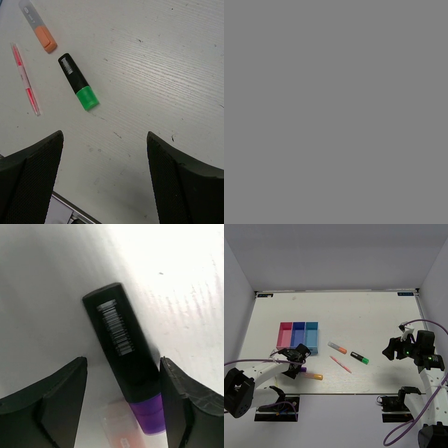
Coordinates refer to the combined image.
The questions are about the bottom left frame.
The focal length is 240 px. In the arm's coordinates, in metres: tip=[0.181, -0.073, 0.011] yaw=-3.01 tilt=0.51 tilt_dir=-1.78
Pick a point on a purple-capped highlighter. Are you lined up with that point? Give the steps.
Purple-capped highlighter: pixel (121, 342)
Going straight down, the gripper lands at: (121, 361)
Gap right in the picture ≈ -0.001 m
Gap up in the picture ≈ 0.016 m
Picture right, in the arm's axes = (cos(yaw), sin(yaw)) = (cos(-3.01), sin(-3.01)) = (-0.991, -0.131)
Picture up, in the arm's axes = (-sin(yaw), cos(yaw)) = (0.131, -0.991)
Move = gap right × picture right + gap up × picture up = -0.001 × (-0.991, -0.131) + 0.016 × (0.131, -0.991) = (0.003, -0.016) m
New position = tip + move = (0.181, -0.073) + (0.003, -0.016) = (0.184, -0.089) m
Length of the move = √(0.003² + (-0.016)²) = 0.016 m
Lined up (within 0.02 m)? 0.016 < 0.02, so yes
